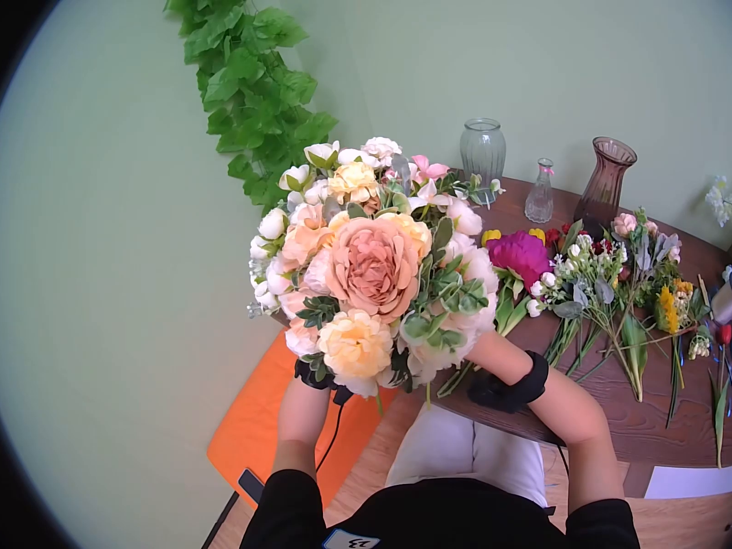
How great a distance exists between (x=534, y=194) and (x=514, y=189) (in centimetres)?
13.3

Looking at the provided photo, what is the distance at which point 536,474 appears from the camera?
1.287 feet

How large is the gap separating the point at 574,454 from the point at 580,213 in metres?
0.500

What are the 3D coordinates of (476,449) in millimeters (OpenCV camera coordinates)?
(235, 402, 510)

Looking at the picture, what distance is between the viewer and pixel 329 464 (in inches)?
31.61

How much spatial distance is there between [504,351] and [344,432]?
2.488 feet

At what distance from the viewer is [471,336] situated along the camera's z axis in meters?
0.211

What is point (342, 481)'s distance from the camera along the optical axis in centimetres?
94.6

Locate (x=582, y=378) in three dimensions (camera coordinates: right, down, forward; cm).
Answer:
(33.2, 17.1, 32.3)

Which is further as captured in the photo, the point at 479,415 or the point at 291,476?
the point at 479,415

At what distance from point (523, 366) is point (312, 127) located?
710 mm

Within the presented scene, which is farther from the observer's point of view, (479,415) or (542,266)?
(542,266)

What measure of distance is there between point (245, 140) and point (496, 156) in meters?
0.561

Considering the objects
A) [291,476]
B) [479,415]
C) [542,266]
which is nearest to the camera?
[291,476]

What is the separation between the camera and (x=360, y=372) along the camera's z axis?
0.514 feet

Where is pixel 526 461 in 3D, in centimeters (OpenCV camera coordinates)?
(31.2, 39.3, 41.4)

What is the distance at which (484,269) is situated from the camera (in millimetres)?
175

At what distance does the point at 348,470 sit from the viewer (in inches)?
37.95

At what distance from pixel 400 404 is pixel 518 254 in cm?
88.1

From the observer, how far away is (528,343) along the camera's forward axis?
38.8cm

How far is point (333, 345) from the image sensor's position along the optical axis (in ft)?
0.515

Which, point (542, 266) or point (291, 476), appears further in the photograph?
point (542, 266)

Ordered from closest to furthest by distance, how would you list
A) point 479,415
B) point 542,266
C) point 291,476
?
point 291,476
point 479,415
point 542,266
